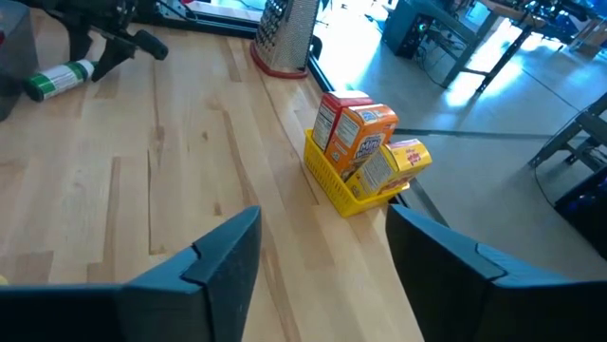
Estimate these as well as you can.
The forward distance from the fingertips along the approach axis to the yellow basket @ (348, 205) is 11.6 inches.
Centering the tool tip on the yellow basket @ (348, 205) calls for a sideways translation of 2.2 inches to the right.
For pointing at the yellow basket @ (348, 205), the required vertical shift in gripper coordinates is down.
